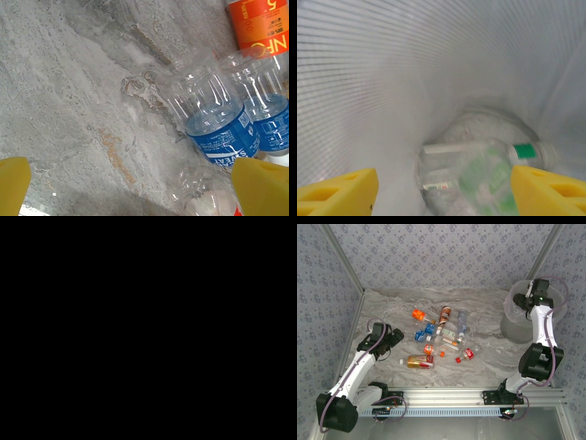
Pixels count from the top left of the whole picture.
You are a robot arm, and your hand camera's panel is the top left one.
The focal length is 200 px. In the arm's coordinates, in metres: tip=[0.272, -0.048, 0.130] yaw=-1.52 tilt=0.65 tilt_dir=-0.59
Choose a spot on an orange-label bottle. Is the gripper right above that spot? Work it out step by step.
Orange-label bottle: at (262, 20)
Spot straight below the gripper: (82, 134)
Offset right in the picture ≈ 0.194 m
Offset up in the picture ≈ 0.126 m
Picture right, in the arm's axes = (cos(yaw), sin(yaw)) = (cos(-1.52), sin(-1.52)) = (0.051, -0.999)
Picture up, in the arm's axes = (-sin(yaw), cos(yaw)) = (0.999, 0.051)
Move = offset right × picture right + offset up × picture up = 0.194 × (0.051, -0.999) + 0.126 × (0.999, 0.051) = (0.136, -0.187) m
Goal = tip + move = (0.272, -0.048) + (0.136, -0.187) = (0.408, -0.235) m
Length of the move = √(0.136² + (-0.187)²) = 0.231 m
Lined up (within 0.02 m)? 0.231 ≥ 0.02, so no
